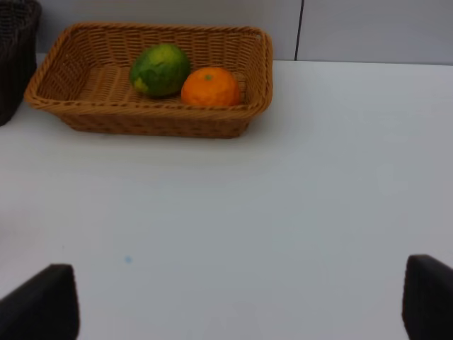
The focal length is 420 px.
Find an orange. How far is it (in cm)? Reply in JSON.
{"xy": [210, 86], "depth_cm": 52.3}
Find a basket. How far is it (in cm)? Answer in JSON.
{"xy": [152, 120], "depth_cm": 52.2}
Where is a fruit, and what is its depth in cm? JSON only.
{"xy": [161, 69], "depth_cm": 55.4}
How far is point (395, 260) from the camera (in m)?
0.429
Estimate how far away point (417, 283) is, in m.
0.110
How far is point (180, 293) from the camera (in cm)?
40.6
